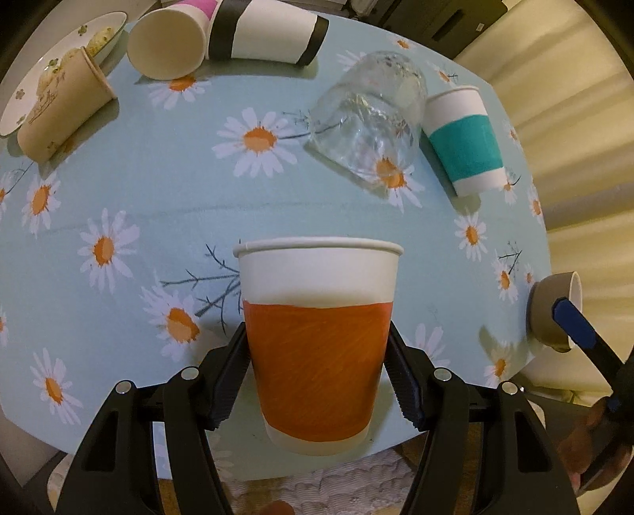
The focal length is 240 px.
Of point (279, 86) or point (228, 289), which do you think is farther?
point (279, 86)

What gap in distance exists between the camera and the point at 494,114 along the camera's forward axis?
274mm

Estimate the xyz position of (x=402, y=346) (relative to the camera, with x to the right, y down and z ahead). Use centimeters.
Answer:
(3.5, 3.4, 9.3)

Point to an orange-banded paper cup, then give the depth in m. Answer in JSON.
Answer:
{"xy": [317, 345], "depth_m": 0.081}

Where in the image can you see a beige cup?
(59, 107)

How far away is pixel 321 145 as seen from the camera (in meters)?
0.168

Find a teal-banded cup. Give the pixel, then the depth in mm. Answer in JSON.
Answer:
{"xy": [463, 138], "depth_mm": 156}

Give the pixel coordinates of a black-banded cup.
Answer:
(266,32)

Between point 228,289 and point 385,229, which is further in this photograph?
point 385,229

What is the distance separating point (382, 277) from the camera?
0.286ft

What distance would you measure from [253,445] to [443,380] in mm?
134

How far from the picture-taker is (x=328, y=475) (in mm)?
330

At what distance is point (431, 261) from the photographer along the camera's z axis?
0.185 meters

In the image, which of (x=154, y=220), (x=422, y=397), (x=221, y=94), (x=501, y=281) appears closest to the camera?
(x=422, y=397)

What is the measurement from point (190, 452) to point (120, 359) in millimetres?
120

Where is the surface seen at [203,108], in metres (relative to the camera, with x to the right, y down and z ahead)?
(-0.088, -0.121, 0.145)

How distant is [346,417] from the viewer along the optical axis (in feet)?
0.276

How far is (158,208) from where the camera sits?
13.1 cm

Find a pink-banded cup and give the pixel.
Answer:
(170, 40)

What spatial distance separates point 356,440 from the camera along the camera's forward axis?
0.089 metres

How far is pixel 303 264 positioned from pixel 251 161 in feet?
0.360

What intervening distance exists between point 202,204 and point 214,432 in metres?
0.151

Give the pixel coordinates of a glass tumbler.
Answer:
(369, 123)
